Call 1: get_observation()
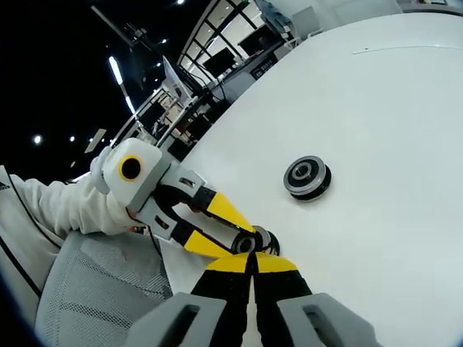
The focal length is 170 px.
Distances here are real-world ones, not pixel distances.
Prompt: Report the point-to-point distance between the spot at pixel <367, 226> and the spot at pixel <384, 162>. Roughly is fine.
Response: 0.06 metres.

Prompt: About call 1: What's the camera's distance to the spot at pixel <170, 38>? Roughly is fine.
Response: 3.05 metres.

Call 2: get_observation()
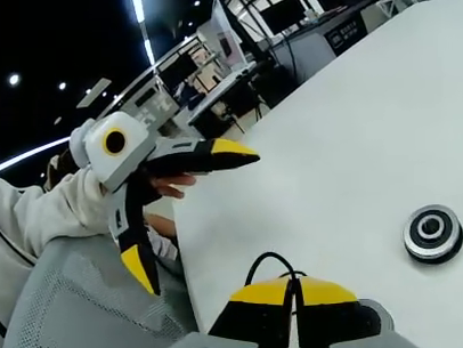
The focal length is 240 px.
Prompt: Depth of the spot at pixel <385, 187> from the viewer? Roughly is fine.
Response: 0.19 metres.

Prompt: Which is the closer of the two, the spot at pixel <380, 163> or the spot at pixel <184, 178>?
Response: The spot at pixel <380, 163>.

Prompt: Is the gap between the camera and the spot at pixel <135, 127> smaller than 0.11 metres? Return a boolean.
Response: False

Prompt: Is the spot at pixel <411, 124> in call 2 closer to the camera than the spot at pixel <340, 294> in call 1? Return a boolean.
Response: False

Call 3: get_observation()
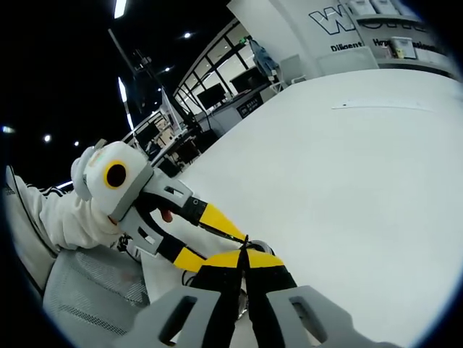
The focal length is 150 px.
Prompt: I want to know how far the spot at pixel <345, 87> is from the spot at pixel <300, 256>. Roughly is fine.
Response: 0.58 metres.

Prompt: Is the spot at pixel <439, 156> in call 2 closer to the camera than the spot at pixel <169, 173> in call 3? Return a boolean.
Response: True

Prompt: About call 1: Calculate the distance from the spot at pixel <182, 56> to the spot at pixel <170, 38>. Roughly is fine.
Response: 1.07 metres.

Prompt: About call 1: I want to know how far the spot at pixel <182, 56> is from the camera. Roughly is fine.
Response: 4.10 metres.

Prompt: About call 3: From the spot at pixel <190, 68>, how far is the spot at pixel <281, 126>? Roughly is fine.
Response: 4.62 metres.

